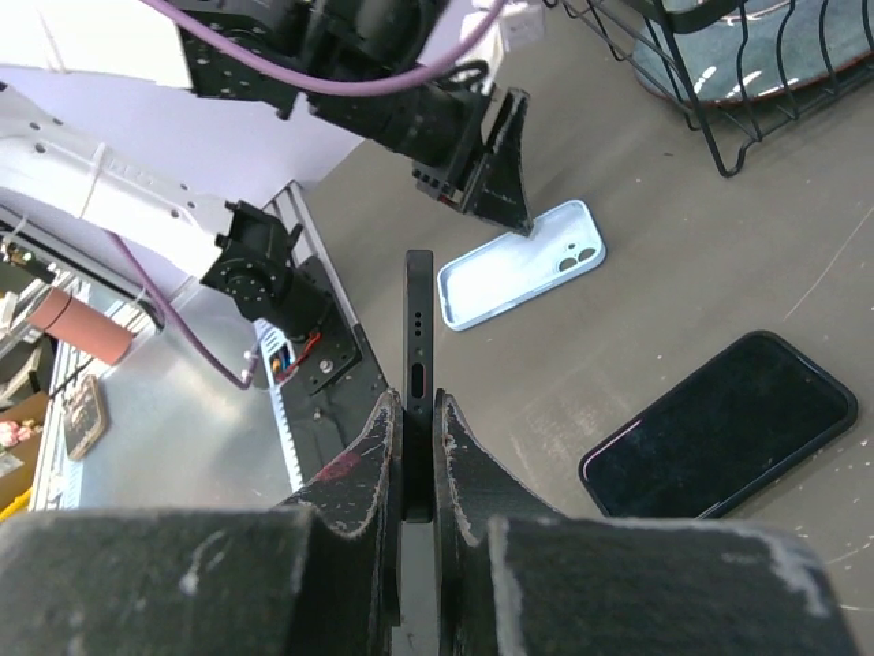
Give the true size of the pale blue phone case seen at column 511, row 269 along its longest axis. (Unit: centimetres) Format: JSON
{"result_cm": 15}
Find which of the black phone seen at column 759, row 406 and the pale blue phone case seen at column 511, row 269 lies farther from the camera. Format: JSON
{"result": "pale blue phone case"}
